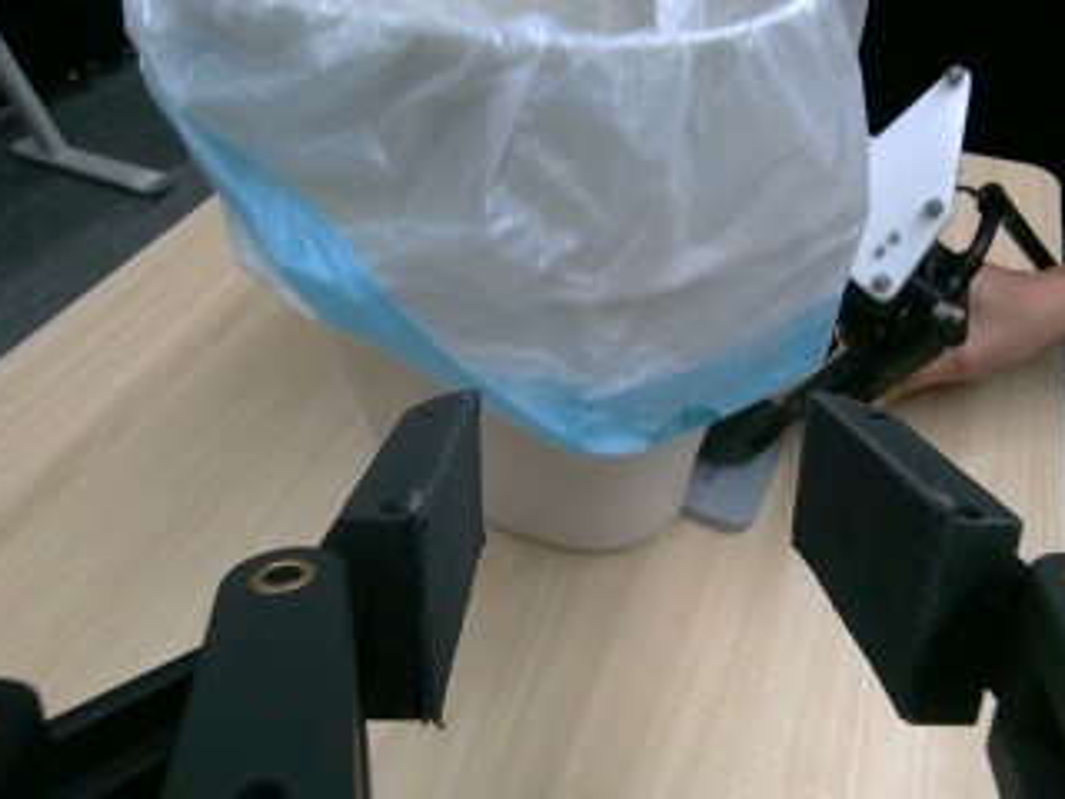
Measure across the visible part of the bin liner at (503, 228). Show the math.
Actual span: about 18.5 cm
Endpoints: (231, 228), (860, 228)
Span in the image = 860 - 231 = 629 px
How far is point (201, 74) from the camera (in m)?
0.193
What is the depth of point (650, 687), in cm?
30.2
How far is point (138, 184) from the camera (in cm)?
175.3
